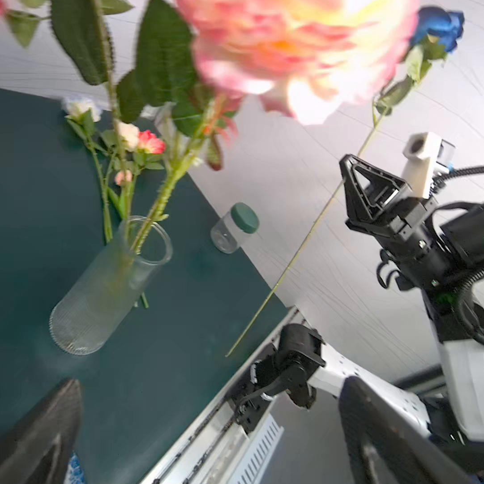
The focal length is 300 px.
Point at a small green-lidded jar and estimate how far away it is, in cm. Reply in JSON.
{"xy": [236, 225], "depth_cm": 75.0}
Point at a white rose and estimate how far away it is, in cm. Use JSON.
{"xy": [75, 104], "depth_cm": 69.7}
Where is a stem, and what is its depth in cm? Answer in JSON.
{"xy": [290, 262], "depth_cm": 83.6}
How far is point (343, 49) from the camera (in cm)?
8.8
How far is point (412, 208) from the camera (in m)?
0.356
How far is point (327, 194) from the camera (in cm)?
78.4
